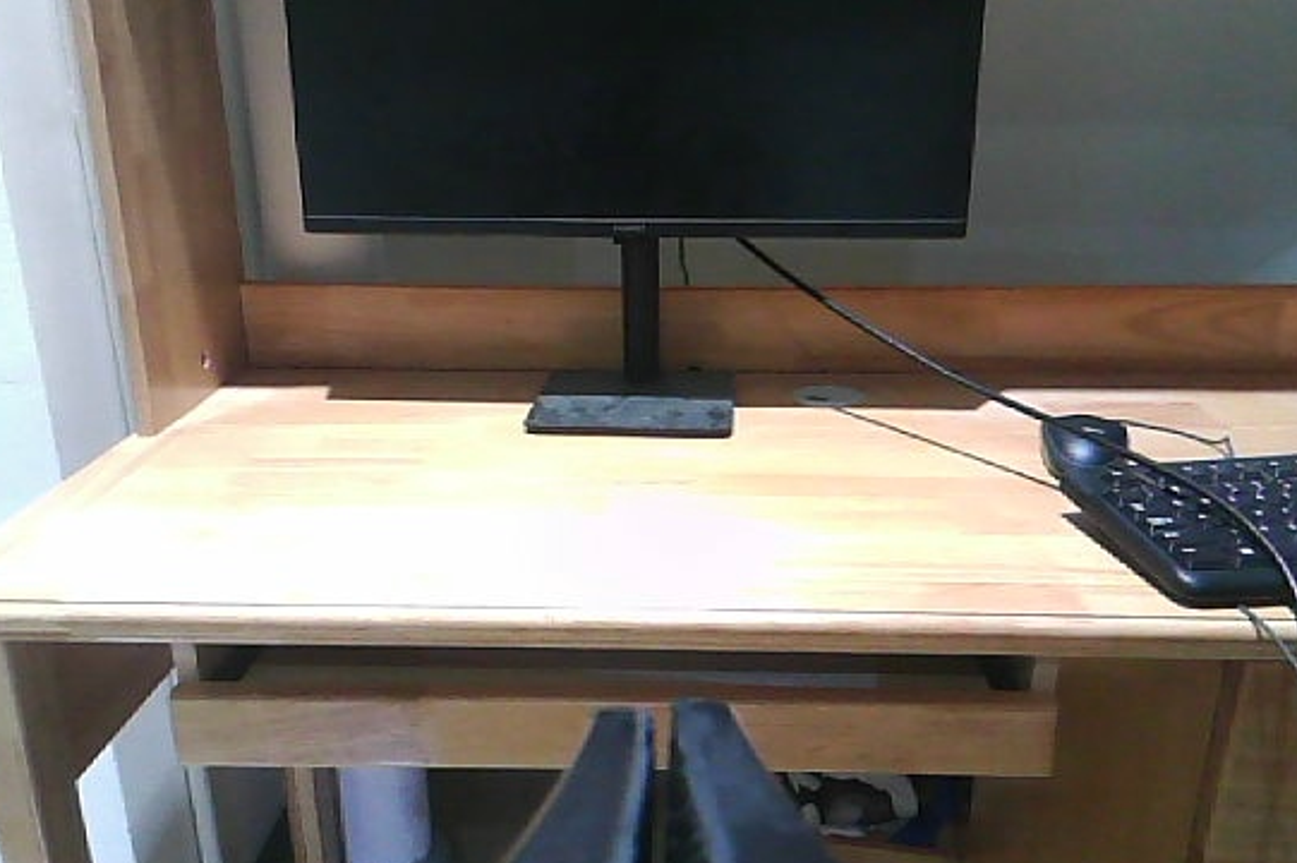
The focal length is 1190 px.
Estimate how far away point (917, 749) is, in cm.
71.1
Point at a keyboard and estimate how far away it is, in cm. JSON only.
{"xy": [1271, 518], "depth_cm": 73.0}
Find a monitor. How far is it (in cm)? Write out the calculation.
Location: (631, 92)
Edge pixels: (300, 197), (969, 197)
Size in pixels = 969 - 300 = 669 px
Real size ≈ 53.7 cm
Depth = focal length · real size / size in pixels = 1190 · 53.7 / 669 = 95.5 cm
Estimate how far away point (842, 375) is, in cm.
112.6
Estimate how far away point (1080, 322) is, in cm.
113.3
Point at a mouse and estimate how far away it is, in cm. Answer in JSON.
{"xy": [1084, 439], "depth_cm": 87.1}
